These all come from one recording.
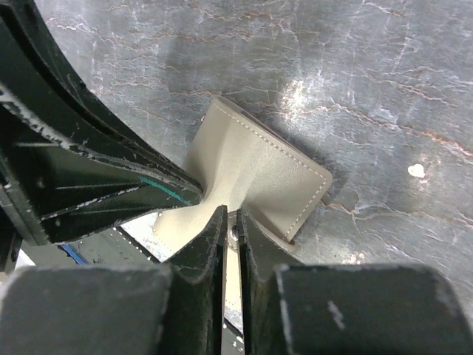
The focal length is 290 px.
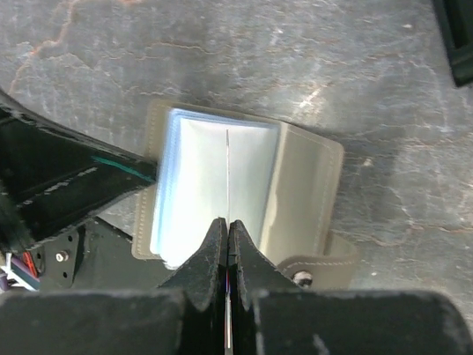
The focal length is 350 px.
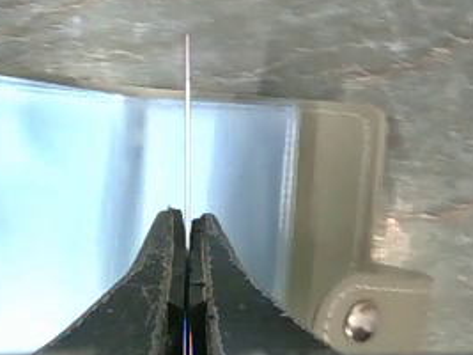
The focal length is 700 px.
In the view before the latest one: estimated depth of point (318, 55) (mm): 204
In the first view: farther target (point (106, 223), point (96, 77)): point (96, 77)
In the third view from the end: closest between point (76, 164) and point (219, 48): point (76, 164)
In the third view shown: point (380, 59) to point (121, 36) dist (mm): 82
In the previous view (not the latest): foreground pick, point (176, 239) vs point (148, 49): point (176, 239)
